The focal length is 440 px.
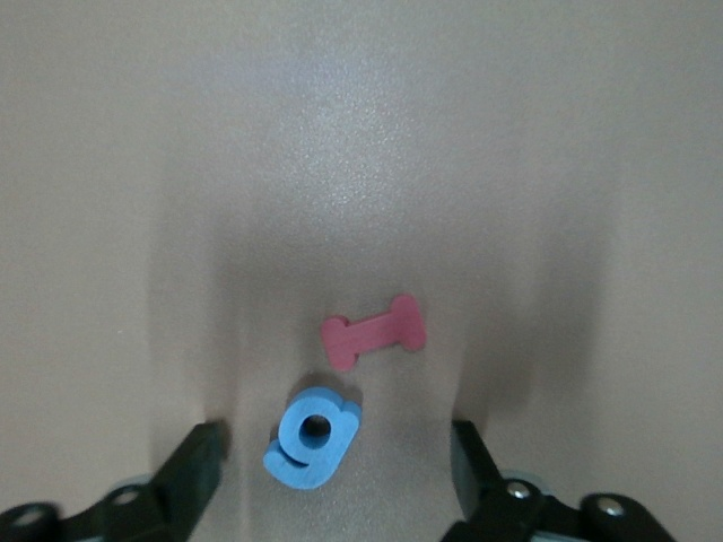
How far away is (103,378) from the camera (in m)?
0.148

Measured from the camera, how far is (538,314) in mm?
142

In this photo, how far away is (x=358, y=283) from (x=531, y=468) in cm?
8.6

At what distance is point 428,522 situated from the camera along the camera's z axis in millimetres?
149

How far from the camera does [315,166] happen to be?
0.463 ft

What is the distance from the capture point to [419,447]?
14.7 cm

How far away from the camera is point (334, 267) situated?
0.143 meters

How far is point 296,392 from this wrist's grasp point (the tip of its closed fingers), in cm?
2.8

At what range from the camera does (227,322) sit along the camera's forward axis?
146 millimetres

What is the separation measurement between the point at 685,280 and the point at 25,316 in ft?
0.720

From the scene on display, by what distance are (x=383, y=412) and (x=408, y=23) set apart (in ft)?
0.415

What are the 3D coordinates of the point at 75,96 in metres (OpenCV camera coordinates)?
(-0.094, -0.058, 0.141)

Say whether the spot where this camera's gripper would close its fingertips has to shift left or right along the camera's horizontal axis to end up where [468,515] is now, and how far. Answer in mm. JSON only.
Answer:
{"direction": "right", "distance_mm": 42}

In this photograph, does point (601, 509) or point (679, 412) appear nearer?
point (601, 509)

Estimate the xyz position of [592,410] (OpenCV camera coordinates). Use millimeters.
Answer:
(76, 46, 144)

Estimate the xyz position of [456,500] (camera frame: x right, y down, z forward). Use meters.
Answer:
(0.032, 0.078, 0.149)

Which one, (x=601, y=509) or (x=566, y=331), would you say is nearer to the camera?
(x=601, y=509)

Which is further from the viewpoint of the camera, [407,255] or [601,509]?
[407,255]

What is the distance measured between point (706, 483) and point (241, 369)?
16.0 centimetres

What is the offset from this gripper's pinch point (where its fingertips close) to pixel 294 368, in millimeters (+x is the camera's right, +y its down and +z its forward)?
(-13, -28, -17)

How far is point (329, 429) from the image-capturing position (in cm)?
14.8

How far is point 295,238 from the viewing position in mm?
143

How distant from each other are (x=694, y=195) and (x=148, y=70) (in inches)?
7.06

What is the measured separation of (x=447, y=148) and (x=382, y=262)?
0.042m

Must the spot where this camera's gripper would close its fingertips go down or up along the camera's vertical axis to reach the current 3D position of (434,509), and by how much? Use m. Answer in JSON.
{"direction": "down", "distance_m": 0.022}
